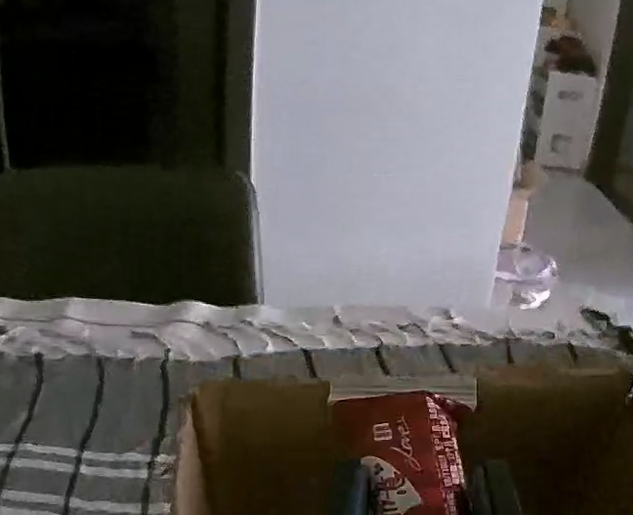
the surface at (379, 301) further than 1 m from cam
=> Yes.
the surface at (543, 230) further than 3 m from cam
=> No.
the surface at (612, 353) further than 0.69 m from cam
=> No.
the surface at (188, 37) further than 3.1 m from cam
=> No.
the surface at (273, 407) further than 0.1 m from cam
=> Yes.
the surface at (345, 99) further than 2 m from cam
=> No.
